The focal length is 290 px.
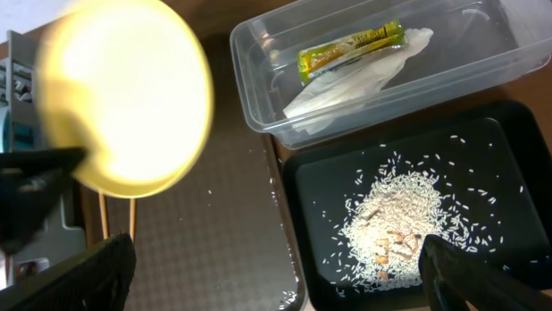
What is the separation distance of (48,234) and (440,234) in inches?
19.85

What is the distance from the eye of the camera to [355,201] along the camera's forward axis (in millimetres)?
357

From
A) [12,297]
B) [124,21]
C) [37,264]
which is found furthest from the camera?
[37,264]

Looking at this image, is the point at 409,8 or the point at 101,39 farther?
the point at 409,8

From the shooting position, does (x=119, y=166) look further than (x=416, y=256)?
No

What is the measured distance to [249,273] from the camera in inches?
14.71

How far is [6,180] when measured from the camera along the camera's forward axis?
23.1cm

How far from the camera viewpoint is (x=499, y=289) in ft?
0.20

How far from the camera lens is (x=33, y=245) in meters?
0.37

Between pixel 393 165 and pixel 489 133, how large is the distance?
113 mm

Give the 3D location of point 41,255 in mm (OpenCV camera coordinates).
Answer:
(-310, 132, 378)

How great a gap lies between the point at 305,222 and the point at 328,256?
0.05 meters

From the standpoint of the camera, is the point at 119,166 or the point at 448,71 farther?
the point at 119,166

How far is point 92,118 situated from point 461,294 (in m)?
0.35

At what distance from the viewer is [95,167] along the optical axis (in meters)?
0.30

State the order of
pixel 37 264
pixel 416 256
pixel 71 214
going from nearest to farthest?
pixel 416 256, pixel 37 264, pixel 71 214

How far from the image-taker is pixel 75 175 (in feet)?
0.94

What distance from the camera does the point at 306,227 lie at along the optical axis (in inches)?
14.45

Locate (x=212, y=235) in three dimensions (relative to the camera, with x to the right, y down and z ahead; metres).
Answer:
(-0.087, 0.109, 0.393)

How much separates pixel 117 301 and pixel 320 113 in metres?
0.23

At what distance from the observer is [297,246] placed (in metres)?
0.36

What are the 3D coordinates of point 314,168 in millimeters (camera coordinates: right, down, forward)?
(50, 17, 376)

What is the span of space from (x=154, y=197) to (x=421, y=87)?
0.37 meters
